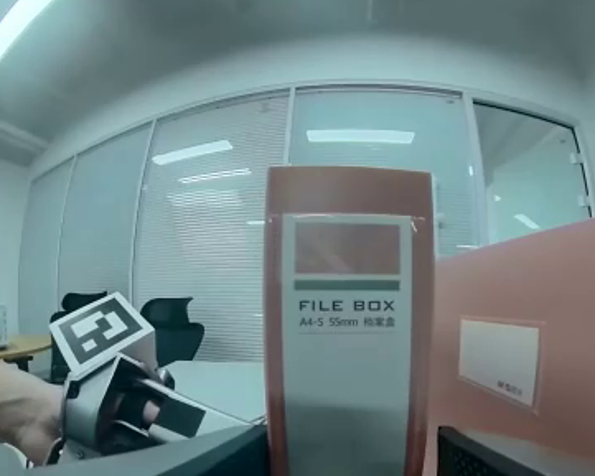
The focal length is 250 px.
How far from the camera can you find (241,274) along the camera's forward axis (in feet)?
4.768

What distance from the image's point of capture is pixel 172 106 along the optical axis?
1.966m

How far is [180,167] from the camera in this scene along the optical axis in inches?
69.56

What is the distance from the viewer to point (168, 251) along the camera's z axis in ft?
5.341

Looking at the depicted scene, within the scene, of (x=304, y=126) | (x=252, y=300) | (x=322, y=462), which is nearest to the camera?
(x=322, y=462)

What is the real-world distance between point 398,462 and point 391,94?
1873 millimetres

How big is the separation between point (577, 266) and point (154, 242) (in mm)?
1957

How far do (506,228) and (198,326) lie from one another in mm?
1940

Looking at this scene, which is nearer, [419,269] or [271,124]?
[419,269]

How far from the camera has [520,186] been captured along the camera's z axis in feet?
4.344

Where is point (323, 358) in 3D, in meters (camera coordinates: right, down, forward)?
(0.007, 0.037, 0.070)

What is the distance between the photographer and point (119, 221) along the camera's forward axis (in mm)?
1826

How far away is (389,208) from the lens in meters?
0.078

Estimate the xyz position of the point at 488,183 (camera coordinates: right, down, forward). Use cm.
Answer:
(120.1, -42.5, 136.6)

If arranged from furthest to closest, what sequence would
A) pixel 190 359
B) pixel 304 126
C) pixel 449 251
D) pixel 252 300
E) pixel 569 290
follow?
pixel 304 126, pixel 252 300, pixel 449 251, pixel 190 359, pixel 569 290

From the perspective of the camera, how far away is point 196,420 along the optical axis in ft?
0.377

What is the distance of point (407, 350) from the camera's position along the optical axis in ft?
0.220

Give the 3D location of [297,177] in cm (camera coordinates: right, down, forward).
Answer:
(0.0, -2.0, 8.6)

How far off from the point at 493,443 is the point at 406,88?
192.3 cm

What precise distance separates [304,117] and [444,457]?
1772 millimetres

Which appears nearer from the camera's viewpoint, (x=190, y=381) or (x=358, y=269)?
(x=358, y=269)

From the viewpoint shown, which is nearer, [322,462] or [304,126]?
[322,462]

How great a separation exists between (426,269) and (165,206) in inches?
75.39
